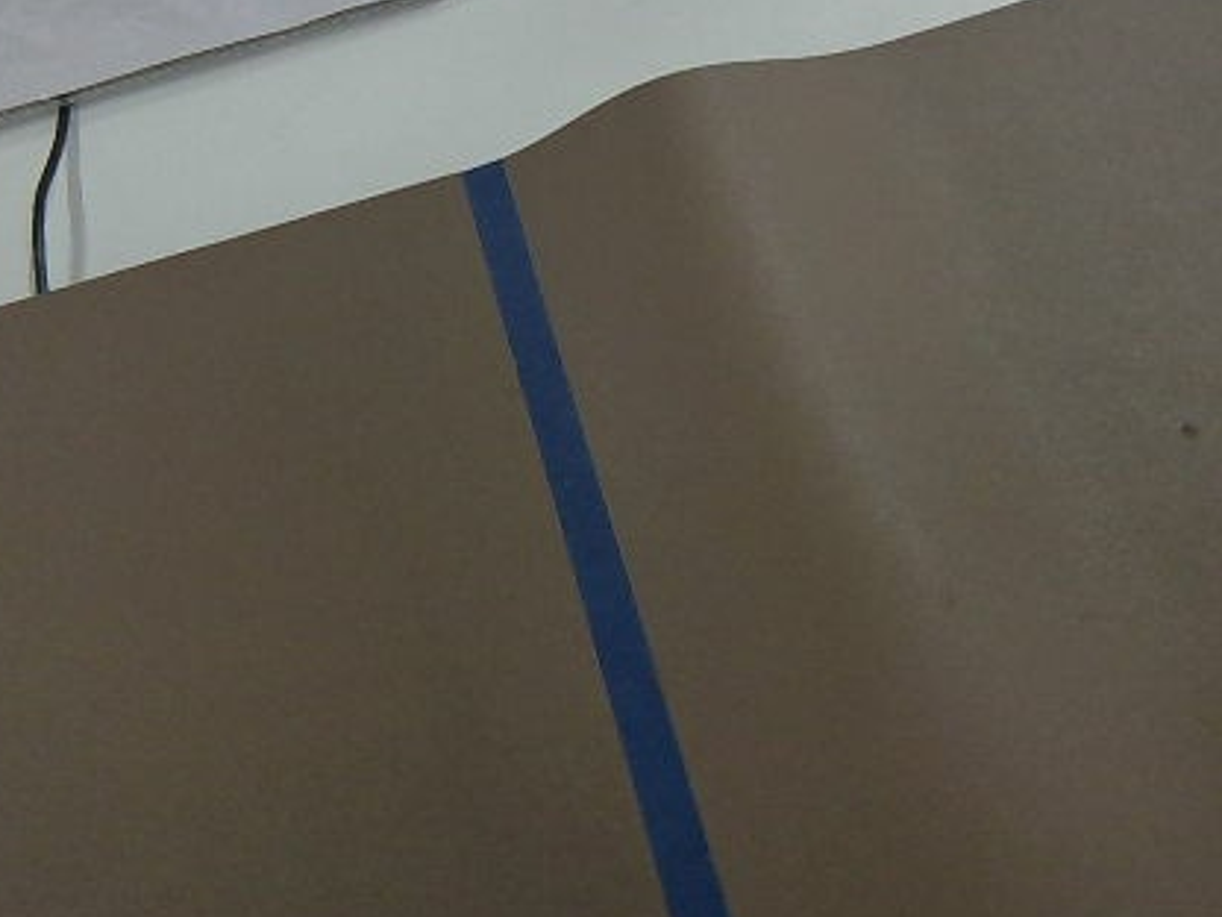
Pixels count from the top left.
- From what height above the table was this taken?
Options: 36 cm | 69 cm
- 36 cm
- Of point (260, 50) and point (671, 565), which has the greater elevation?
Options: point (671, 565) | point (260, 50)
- point (671, 565)
